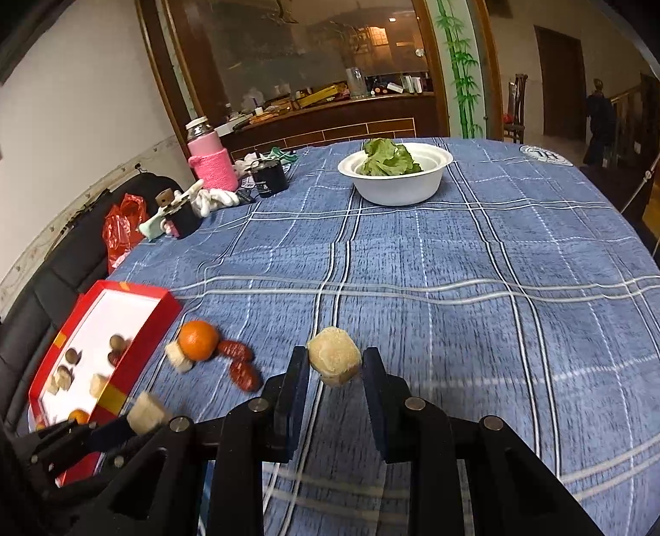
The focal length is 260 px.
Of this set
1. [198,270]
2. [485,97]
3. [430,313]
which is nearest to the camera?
[430,313]

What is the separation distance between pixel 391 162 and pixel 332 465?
1.036 ft

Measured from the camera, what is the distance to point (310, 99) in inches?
41.57

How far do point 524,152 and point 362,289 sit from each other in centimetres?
47.8

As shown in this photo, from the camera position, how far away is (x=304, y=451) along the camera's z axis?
0.13 m

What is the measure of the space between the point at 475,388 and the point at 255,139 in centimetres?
136.0

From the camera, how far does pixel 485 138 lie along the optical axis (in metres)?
1.01

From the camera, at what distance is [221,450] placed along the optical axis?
54 millimetres

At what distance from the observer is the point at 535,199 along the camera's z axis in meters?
0.26

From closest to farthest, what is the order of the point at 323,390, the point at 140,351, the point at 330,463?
the point at 330,463 < the point at 323,390 < the point at 140,351

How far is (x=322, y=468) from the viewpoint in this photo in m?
0.12

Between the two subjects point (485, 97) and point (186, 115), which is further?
point (186, 115)

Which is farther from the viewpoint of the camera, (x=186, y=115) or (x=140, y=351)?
(x=186, y=115)

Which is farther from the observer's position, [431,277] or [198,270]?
[198,270]

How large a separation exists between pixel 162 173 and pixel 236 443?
192.4 centimetres

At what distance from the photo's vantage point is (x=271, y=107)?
116.2 cm

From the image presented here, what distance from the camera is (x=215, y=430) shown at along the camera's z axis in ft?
0.22

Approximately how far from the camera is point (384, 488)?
3.96 inches

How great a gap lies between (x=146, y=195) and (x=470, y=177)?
1474 millimetres

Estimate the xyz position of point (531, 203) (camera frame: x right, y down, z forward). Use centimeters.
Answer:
(25.7, -8.8, 26.0)

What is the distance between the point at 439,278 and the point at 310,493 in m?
0.19

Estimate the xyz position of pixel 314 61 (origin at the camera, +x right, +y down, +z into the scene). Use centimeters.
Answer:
(-8.1, -104.2, 103.0)

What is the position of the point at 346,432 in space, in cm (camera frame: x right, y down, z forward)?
(0.9, 9.6, 13.3)
